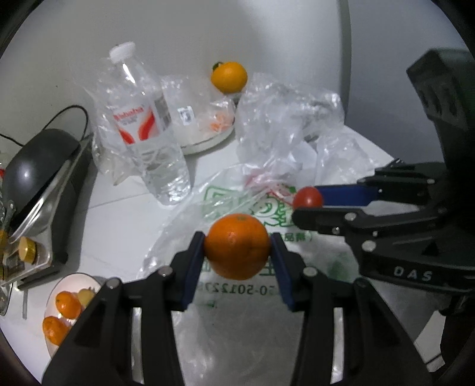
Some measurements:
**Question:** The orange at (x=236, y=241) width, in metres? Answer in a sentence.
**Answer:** A gripper closing on the orange at (x=236, y=241) needs an opening of about 0.039 m.

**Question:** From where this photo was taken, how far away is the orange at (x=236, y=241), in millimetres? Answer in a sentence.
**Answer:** Along the camera's viewing axis, the orange at (x=236, y=241) is 99 mm out.

